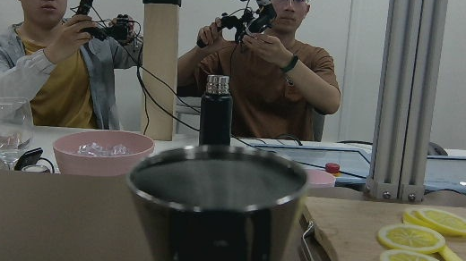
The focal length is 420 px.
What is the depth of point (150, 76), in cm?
118.6
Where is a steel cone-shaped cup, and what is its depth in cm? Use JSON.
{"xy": [231, 232], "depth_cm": 17.6}
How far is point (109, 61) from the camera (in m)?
1.532
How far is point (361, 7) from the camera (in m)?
2.378
